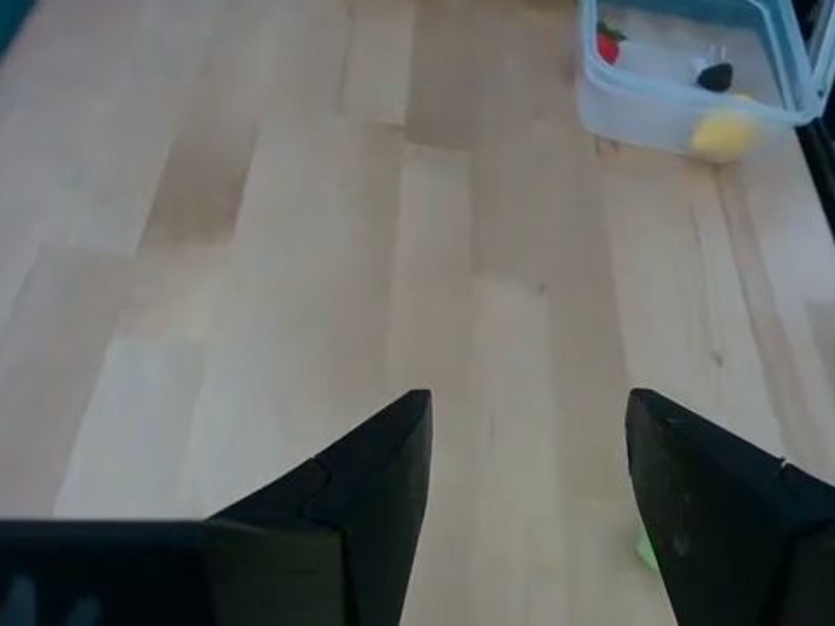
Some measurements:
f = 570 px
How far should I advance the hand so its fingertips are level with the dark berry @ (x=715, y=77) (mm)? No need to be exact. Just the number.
396
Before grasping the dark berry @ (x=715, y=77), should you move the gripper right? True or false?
True.
